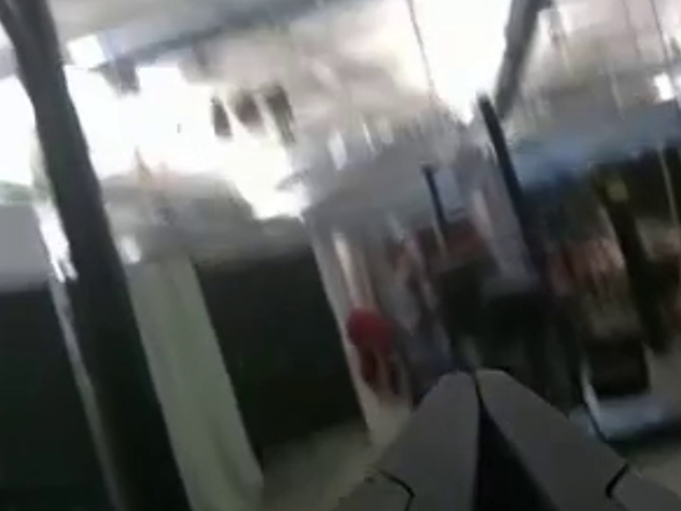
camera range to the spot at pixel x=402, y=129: 16.1 feet
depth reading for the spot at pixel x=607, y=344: 2.0 feet
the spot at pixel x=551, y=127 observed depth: 16.2 feet
